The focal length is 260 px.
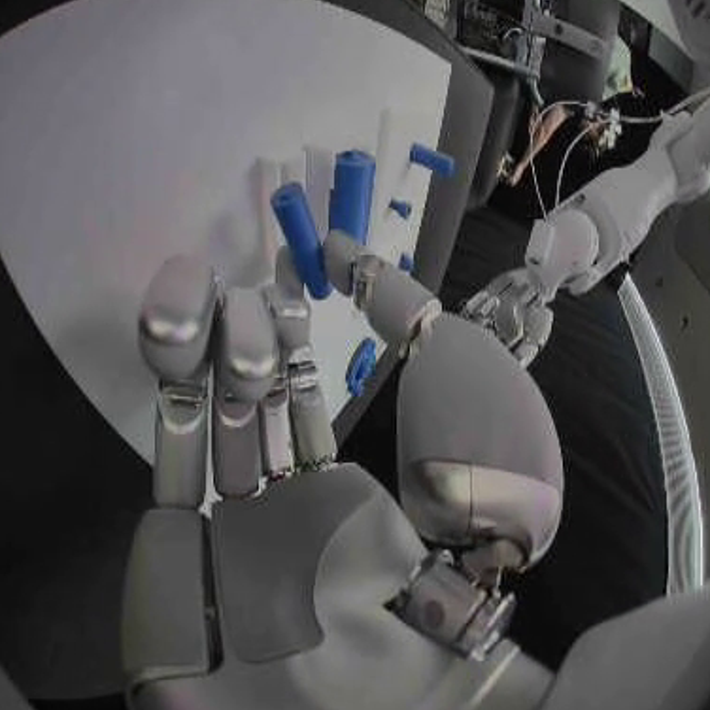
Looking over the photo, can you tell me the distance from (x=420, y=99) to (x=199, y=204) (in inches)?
8.82

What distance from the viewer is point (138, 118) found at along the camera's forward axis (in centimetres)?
5.1

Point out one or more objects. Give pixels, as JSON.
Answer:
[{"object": "small blue peg", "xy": [297, 238]}]

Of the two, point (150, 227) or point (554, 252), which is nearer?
point (150, 227)

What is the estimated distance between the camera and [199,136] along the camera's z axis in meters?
0.073

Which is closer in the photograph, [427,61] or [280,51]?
[280,51]

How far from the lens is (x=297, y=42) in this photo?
81mm

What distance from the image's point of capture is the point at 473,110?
34.8cm

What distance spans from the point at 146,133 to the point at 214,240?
52mm

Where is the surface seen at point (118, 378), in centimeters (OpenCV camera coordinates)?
(-11.0, 1.2, 8.7)

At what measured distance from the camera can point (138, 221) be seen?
6.9cm

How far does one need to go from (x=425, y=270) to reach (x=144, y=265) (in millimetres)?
504

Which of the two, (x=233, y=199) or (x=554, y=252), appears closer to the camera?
(x=233, y=199)

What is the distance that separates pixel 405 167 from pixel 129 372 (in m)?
0.263

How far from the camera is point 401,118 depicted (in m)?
0.179

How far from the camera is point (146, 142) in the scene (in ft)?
0.188

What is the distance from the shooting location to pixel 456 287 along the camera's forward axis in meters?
1.430

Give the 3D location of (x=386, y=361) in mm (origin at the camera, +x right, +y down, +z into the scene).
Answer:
(69, 12, 556)
